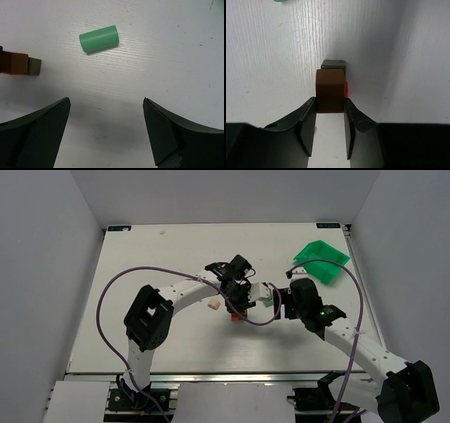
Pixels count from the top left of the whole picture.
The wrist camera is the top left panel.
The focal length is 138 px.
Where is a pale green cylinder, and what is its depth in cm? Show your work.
Pixel: (99, 38)
Endpoints: (81, 44), (118, 34)
Apparent size = √((118 − 81)² + (44 − 34)²) = 38 px
Physical size ≈ 6.0 cm
Distance = focal length × physical size / apparent size = 138 × 6.0 / 38 = 21.8 cm
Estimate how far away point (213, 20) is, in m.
0.232
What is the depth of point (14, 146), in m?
0.066
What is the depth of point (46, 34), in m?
0.239
